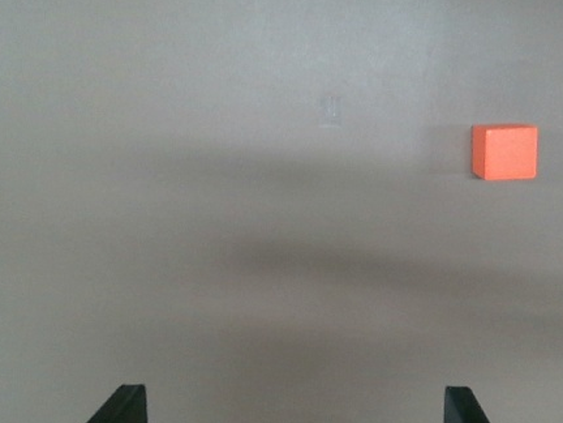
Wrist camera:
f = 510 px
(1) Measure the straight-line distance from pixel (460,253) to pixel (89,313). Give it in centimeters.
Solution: 42.2cm
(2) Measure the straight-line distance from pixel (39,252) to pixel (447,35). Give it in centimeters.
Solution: 49.2cm
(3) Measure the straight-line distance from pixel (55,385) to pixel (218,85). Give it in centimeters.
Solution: 40.2cm
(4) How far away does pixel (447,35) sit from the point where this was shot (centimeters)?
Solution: 48.6cm
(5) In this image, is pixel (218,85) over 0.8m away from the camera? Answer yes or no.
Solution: No
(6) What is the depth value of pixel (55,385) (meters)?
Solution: 0.621m
